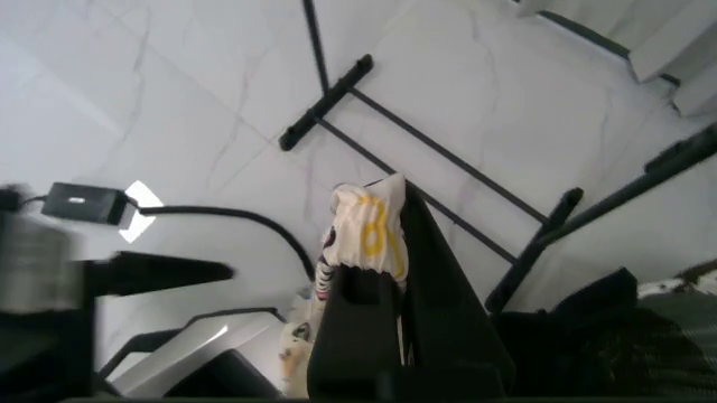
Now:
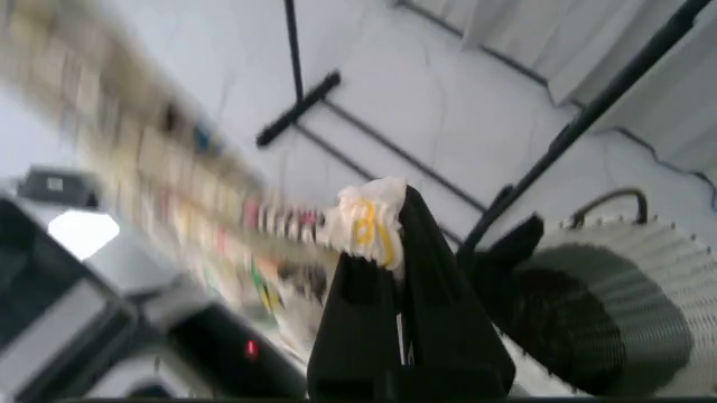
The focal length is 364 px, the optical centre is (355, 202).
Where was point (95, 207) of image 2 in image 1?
[115, 224]
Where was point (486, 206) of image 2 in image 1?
[546, 216]
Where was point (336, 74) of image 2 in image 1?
[368, 60]
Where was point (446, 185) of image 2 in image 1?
[498, 189]
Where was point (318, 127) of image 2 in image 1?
[349, 123]
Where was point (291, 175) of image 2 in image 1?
[319, 181]
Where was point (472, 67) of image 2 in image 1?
[530, 40]
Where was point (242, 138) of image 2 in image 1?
[264, 140]
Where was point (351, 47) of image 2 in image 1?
[384, 24]
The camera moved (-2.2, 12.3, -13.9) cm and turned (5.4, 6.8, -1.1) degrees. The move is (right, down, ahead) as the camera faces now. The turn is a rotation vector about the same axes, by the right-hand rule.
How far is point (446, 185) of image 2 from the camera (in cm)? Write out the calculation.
In image 1: (498, 189)
Lens distortion: small
Corrected for the turn = (498, 189) rotated by (-5.4, -6.8, 1.1) degrees = (450, 225)
Shift in y = 225 − 185 = 40 px
Pixels from centre = 225 − 202 = 23 px
Depth = (focal length × move down − pixels from centre × move ahead) ÷ shift = (364 × 12.3 − 23 × (-13.9)) ÷ 40 = (4477.2 − (-319.7)) ÷ 40 = 4796.9 ÷ 40 = 119.9 cm
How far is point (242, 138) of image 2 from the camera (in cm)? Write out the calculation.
In image 1: (264, 140)
Lens distortion: small
Corrected for the turn = (264, 140) rotated by (-5.4, -6.8, 1.1) degrees = (219, 171)
Shift in y = 171 − 138 = 33 px
Pixels from centre = 171 − 202 = -31 px
Depth = (focal length × move down − pixels from centre × move ahead) ÷ shift = (364 × 12.3 − (-31) × (-13.9)) ÷ 33 = (4477.2 − 430.9) ÷ 33 = 4046.3 ÷ 33 = 122.6 cm
